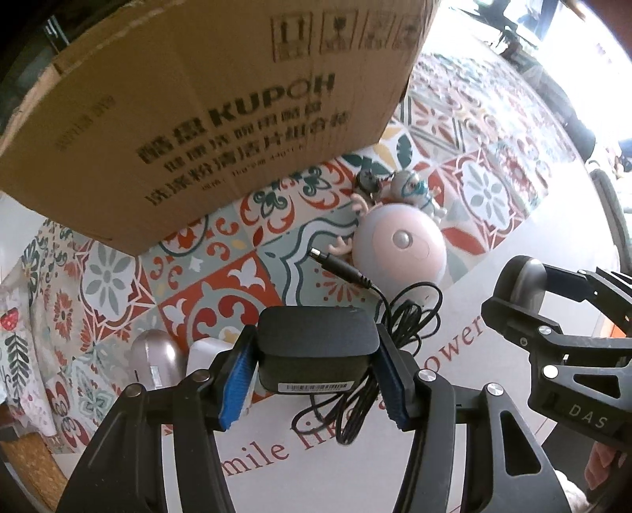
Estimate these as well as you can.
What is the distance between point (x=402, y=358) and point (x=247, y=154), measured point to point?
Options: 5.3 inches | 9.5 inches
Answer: 5.3 inches
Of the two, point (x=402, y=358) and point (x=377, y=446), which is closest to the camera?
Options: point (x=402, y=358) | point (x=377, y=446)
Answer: point (x=402, y=358)
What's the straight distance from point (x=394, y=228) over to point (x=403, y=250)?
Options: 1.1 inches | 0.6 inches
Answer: 0.6 inches
